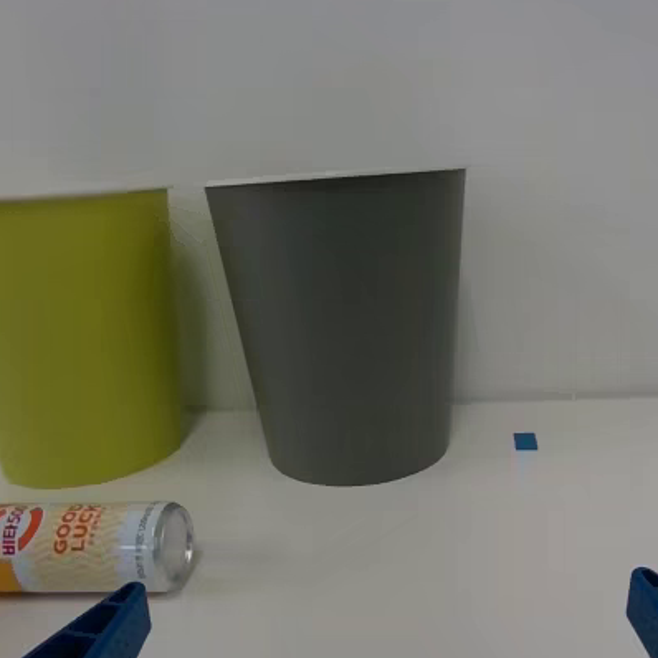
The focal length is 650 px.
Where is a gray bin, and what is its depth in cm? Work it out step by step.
Position in the image: (346, 323)
Opposite edges: (335, 179), (354, 484)
Span in pixels = √((354 - 335)² + (484 - 179)²) = 306 px
Real span ≈ 22.5 cm
Distance from the camera = focal length · real span / span in pixels = 650 · 22.5 / 306 = 47.8 cm
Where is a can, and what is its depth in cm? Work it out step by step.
Position in the image: (159, 546)
Opposite edges: (93, 505), (94, 591)
Span in pixels = √((94 - 93)² + (591 - 505)²) = 86 px
Real span ≈ 4.9 cm
Distance from the camera = focal length · real span / span in pixels = 650 · 4.9 / 86 = 37.0 cm
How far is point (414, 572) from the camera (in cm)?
39.3
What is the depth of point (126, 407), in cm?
53.2
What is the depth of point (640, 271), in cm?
61.0
